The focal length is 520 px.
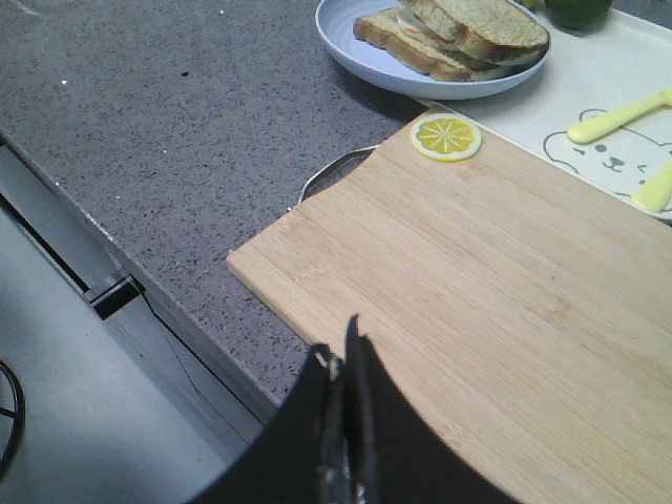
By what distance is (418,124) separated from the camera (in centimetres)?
43.8

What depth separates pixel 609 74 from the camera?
1.669ft

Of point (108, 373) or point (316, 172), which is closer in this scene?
point (316, 172)

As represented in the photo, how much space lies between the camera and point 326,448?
0.07m

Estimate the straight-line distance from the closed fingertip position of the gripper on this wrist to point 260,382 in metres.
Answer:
0.21

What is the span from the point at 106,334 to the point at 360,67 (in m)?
1.14

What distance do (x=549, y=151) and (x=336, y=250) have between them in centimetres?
21.4

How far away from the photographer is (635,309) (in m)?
0.33

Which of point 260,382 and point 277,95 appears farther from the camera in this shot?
point 277,95

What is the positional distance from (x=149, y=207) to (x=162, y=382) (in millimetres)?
954

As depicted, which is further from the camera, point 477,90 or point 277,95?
point 277,95

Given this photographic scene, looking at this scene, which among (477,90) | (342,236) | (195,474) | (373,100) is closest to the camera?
(342,236)

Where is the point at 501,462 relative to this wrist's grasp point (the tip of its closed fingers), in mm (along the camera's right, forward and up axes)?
(84, 154, -84)

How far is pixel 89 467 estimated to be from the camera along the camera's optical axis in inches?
44.64

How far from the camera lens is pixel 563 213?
1.240 feet

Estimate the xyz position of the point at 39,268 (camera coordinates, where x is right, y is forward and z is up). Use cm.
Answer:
(-82.9, 147.5, -8.0)

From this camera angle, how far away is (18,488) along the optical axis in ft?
3.65

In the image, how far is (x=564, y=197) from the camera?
388 mm

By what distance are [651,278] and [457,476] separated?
0.34m

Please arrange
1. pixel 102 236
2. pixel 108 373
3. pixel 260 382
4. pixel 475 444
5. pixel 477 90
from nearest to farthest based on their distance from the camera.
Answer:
pixel 475 444
pixel 260 382
pixel 102 236
pixel 477 90
pixel 108 373

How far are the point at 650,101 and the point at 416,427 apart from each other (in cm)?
49.8

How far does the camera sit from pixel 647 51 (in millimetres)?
533

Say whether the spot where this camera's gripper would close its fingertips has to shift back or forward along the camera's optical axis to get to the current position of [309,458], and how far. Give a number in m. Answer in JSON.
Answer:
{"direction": "back", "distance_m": 0.046}

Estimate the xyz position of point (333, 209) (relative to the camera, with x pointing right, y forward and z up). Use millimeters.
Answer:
(0, 384, 23)

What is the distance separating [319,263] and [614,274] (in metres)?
0.20

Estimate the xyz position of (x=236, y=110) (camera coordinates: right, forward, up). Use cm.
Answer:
(-9.0, 48.6, 12.1)

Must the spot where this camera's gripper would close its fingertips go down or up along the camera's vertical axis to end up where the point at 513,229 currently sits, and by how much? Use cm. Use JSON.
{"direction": "up", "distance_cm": 3.9}
